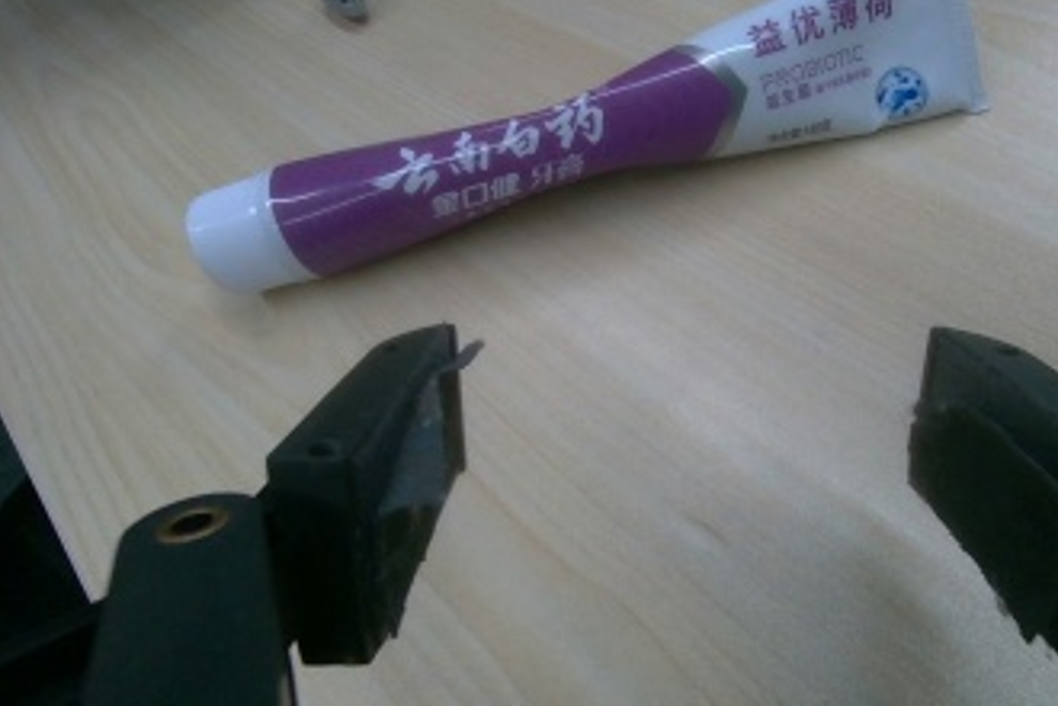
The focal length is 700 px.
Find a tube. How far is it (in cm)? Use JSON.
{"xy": [588, 142], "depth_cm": 16.0}
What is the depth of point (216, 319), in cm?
18.7
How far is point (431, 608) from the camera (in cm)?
13.6
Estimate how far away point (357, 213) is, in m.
0.164
